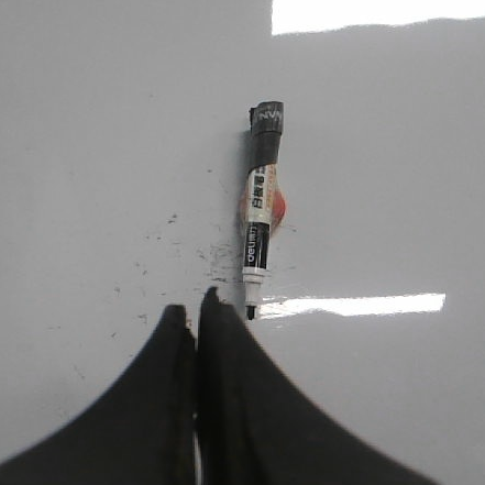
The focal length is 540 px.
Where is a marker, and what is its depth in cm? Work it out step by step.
Pixel: (263, 200)
Edge pixels: (262, 102), (262, 279)
Apparent size = 279 − 102 = 177 px
Physical size ≈ 11.2 cm
Distance = focal length × physical size / apparent size = 540 × 11.2 / 177 = 34.2 cm
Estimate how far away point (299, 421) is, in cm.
7.5
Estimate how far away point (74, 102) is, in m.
0.379
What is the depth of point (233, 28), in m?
0.388
